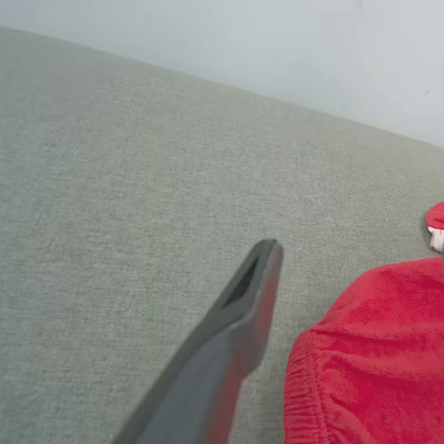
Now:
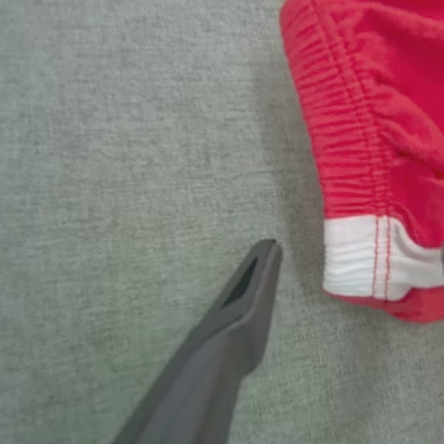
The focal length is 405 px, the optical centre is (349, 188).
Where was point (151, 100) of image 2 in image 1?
hidden
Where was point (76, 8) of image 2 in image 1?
[179, 316]
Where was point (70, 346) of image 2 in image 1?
out of view
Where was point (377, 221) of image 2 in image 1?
out of view
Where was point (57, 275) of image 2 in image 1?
out of view
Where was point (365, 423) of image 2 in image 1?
out of view
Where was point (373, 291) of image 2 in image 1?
out of view
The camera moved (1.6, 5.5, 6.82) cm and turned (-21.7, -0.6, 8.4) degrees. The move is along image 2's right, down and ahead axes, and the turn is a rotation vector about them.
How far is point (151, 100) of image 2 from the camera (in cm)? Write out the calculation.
In image 1: hidden, so can't triangulate
Depth by eye ≈ 11.9 cm
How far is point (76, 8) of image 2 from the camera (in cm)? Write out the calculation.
In image 1: (179, 316)
Lens distortion: too large to triangulate
Depth by eye ≈ 12.7 cm
